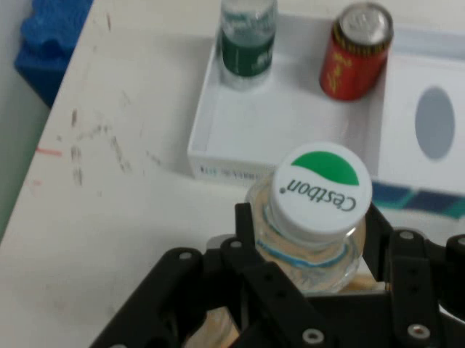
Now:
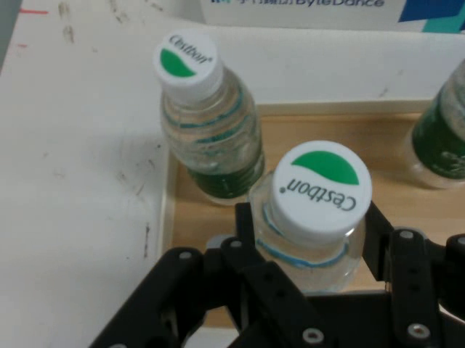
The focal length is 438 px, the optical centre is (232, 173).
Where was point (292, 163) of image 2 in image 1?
moved
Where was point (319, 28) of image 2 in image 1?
hidden
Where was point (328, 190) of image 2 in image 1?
moved
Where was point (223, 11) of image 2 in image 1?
[210, 177]
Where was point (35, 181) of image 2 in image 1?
[37, 312]
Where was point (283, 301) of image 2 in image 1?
on the gripper
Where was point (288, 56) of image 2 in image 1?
hidden
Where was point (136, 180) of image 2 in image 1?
hidden
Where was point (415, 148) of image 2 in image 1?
hidden
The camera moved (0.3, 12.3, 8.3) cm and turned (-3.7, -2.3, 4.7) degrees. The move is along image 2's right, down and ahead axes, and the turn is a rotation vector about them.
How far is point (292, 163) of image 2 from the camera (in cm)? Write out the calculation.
Same point in image 1: it moved, so can't triangulate
Depth by eye ≈ 16.3 cm
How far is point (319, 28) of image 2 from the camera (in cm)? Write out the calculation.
Same point in image 1: hidden, so can't triangulate
Depth by eye ≈ 41.8 cm
